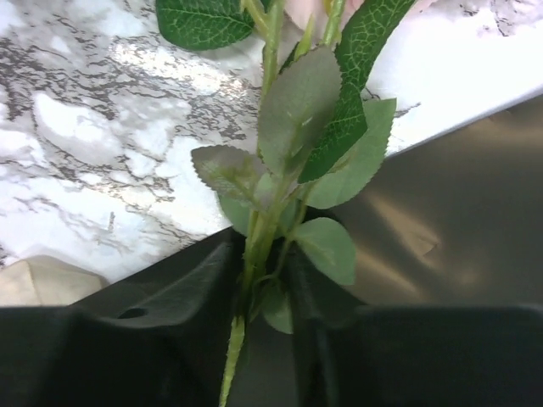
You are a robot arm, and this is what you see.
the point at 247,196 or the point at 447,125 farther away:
the point at 447,125
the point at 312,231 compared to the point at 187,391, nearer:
the point at 187,391
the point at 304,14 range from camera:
4.8 in
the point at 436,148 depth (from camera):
5.4 in
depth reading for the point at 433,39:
5.0 in
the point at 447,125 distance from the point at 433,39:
1.3 in
